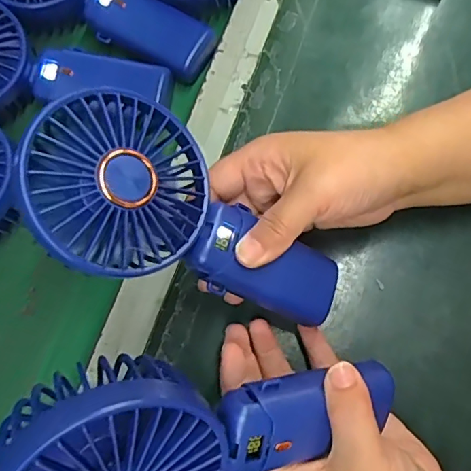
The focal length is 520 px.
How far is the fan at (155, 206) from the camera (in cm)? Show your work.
Opposite edges: (16, 189), (338, 268)
Actual size ~ 17.7 cm
Size in pixels = sqrt((338 - 16)**2 + (268 - 189)**2) = 332 px
Depth = focal length * actual size / size in pixels = 520 * 17.7 / 332 = 27.7 cm
